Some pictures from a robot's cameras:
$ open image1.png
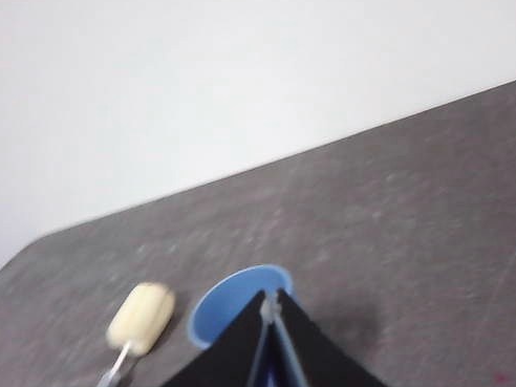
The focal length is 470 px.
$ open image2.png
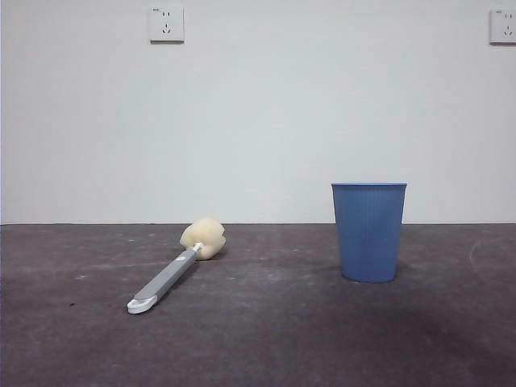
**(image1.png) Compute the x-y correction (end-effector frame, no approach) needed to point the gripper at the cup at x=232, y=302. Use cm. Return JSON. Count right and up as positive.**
{"right_cm": -3.1, "up_cm": -13.4}

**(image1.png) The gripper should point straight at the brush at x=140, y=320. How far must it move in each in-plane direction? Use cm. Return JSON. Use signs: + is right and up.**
{"right_cm": -14.0, "up_cm": -22.3}

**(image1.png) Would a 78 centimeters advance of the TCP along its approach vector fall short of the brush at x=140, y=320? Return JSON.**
{"result": false}

